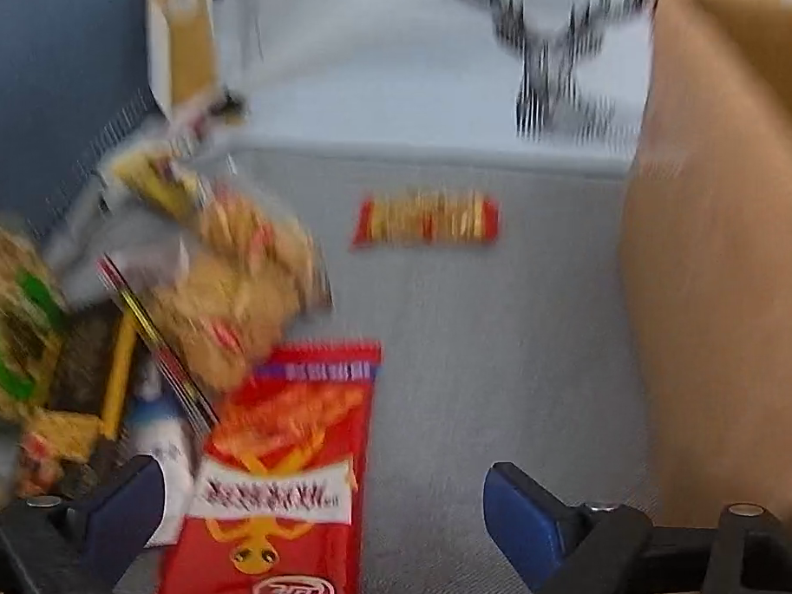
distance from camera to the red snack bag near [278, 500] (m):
0.19
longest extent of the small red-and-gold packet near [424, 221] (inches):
3
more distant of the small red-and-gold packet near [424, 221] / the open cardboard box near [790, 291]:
small red-and-gold packet
